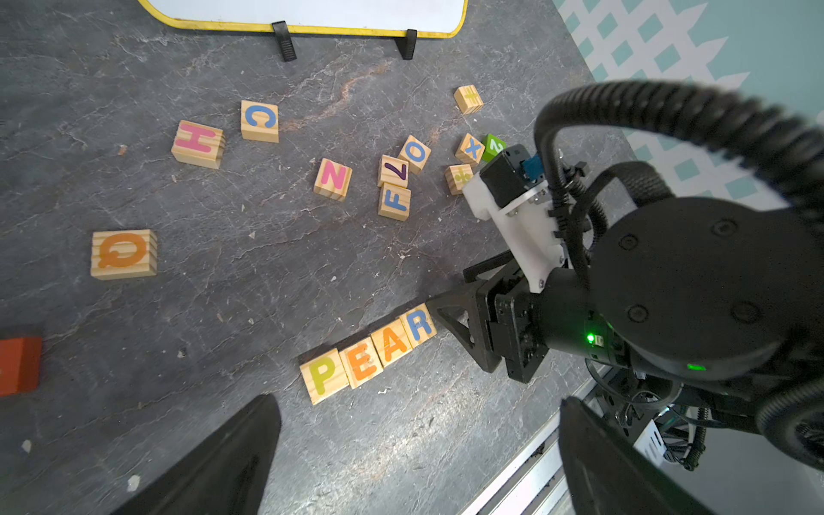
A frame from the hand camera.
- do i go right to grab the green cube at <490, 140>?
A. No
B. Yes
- B
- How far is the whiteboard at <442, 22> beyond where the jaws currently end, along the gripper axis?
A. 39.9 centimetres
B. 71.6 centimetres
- A
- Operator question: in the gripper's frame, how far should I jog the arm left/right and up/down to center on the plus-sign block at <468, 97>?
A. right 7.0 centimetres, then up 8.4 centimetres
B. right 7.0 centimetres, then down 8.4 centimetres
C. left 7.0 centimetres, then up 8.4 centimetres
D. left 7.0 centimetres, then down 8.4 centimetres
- A
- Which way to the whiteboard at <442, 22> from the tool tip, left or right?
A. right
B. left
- A
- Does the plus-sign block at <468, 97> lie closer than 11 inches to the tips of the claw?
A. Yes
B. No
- B
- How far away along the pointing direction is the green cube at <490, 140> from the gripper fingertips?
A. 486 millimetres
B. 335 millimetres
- B
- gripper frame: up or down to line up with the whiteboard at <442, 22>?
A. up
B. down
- A
